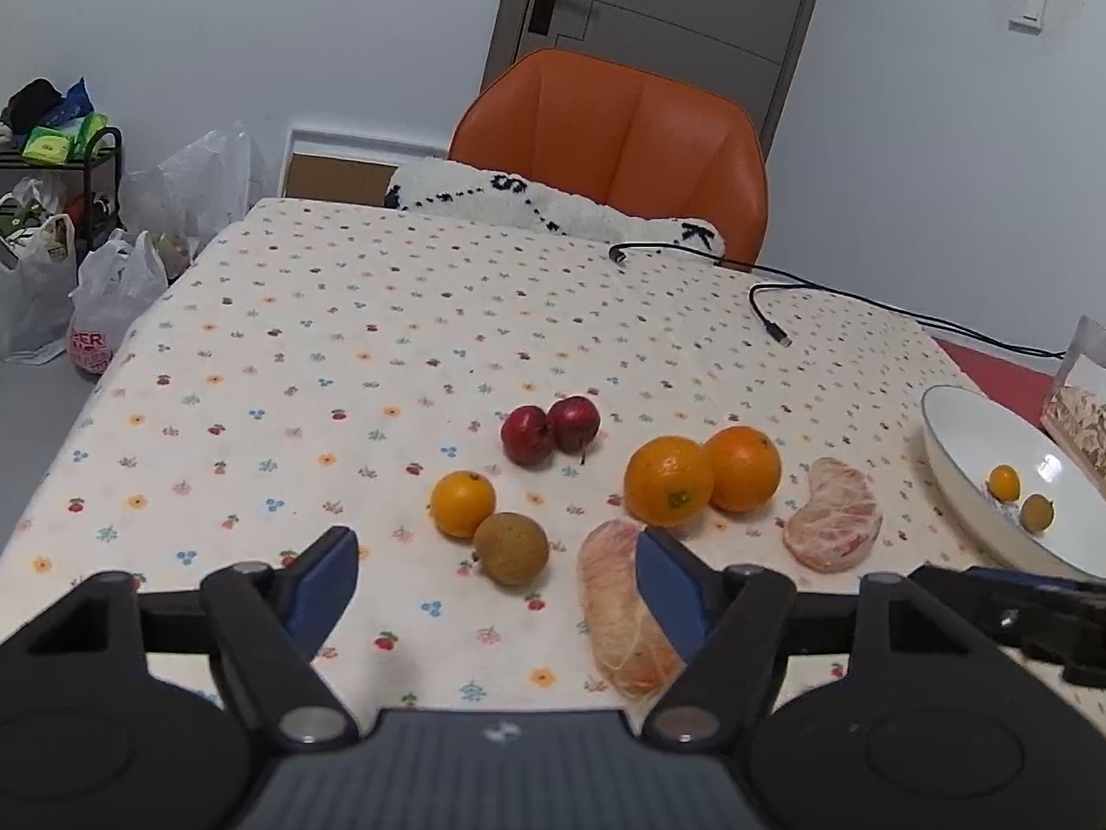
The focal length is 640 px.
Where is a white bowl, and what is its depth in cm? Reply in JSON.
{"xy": [975, 435], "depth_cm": 38.7}
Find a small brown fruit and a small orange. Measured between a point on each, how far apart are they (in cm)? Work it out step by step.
Small brown fruit: pixel (509, 543), depth ≈ 21.7 cm
Small orange: pixel (667, 485), depth ≈ 25.1 cm
Offset in the image plane ≈ 6.6 cm
Depth offset = 25.1 − 21.7 = 3.4 cm
Distance = √(offset in the image plane² + depth offset²) = √(6.6² + 3.4²) = 7.4 cm
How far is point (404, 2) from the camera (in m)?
1.42
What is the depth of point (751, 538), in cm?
27.4
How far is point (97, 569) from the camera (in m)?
0.18
